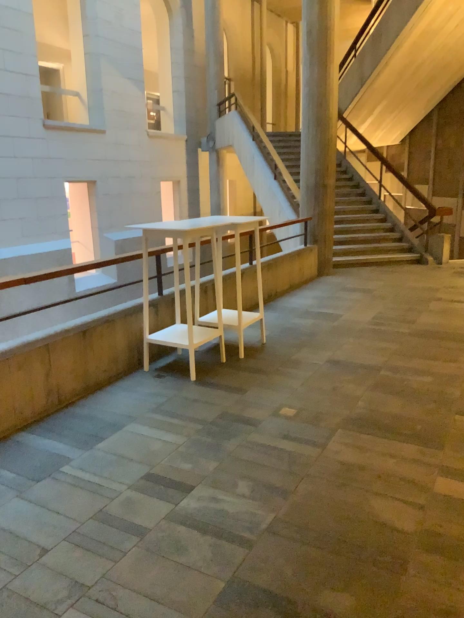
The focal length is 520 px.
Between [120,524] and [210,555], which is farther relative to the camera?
[120,524]

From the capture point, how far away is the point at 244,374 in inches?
161

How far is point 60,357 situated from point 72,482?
3.65ft

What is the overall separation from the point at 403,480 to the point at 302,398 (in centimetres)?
110

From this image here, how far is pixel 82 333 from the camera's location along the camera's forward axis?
3.74 metres

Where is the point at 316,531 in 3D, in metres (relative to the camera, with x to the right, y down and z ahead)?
(0.37, 1.00, 2.26)

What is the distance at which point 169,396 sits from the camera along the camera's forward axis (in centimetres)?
370

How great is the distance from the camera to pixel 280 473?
272 centimetres

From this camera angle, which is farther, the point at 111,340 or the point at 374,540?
the point at 111,340

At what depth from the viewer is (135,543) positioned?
2209 millimetres

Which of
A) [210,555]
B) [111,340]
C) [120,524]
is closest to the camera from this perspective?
[210,555]

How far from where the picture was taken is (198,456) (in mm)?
2906

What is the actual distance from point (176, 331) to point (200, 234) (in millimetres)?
822

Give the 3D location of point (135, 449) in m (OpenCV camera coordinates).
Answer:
(-0.55, 0.85, 2.98)

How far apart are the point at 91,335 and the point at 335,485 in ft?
6.88

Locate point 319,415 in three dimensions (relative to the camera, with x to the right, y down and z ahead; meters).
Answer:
(0.57, 0.74, 3.36)

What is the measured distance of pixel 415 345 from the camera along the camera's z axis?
4656mm

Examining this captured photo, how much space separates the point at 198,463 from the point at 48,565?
3.10ft

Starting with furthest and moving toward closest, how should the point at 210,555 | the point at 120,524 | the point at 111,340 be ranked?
1. the point at 111,340
2. the point at 120,524
3. the point at 210,555

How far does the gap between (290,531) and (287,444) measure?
0.78 meters

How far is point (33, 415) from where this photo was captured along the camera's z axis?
132 inches

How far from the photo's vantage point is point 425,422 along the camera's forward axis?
10.5 feet
